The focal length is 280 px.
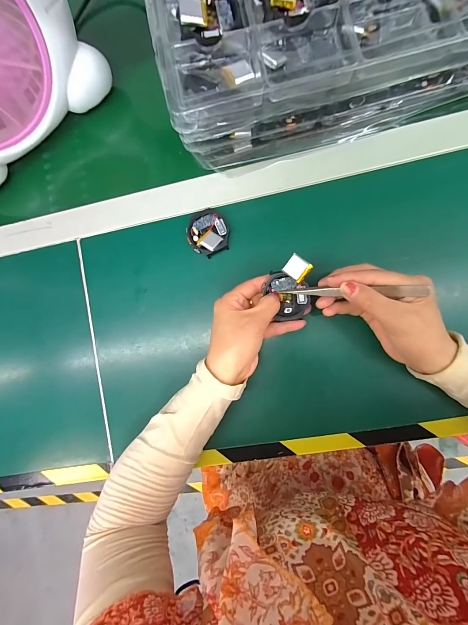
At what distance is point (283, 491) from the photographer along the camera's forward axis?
0.374 metres

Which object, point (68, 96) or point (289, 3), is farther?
point (68, 96)

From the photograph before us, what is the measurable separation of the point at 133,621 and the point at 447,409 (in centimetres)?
32.8

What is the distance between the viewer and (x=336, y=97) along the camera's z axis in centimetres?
28.0

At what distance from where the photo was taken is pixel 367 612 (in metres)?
0.165

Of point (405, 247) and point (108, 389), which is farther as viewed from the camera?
point (108, 389)

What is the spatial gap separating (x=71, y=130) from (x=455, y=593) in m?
0.585

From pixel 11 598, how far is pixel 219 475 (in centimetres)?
164.0

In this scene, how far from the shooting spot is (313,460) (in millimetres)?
391

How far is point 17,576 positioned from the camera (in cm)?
127.4

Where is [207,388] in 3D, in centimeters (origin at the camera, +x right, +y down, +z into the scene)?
(-2.5, 7.0, 25.5)

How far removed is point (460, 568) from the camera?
17.3 centimetres

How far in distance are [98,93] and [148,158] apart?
16.8 centimetres

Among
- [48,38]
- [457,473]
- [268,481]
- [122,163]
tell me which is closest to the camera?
[48,38]

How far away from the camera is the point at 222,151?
1.041 ft

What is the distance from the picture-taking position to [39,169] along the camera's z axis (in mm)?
380

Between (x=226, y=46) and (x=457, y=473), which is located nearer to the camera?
(x=226, y=46)

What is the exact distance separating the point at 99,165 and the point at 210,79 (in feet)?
0.907

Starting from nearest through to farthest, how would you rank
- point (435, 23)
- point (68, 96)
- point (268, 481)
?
point (435, 23)
point (68, 96)
point (268, 481)

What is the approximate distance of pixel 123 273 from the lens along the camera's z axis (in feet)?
1.132

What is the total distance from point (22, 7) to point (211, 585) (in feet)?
1.700

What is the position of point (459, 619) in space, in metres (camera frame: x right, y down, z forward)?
(0.134, 0.182, 0.163)

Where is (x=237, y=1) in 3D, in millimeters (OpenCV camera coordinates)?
(3, -264, 234)
